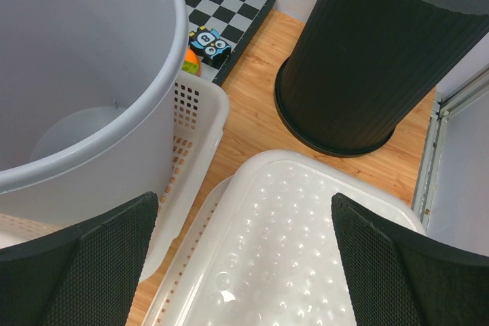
left/right distance from the fingertips to the white tub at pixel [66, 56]
A) 22.4 centimeters to the left
B) 22.4 centimeters to the right
A
From the tips of the fingers, how far forward along the approach axis is the white tub?
A) 24.3 centimeters
B) 44.6 centimeters
A
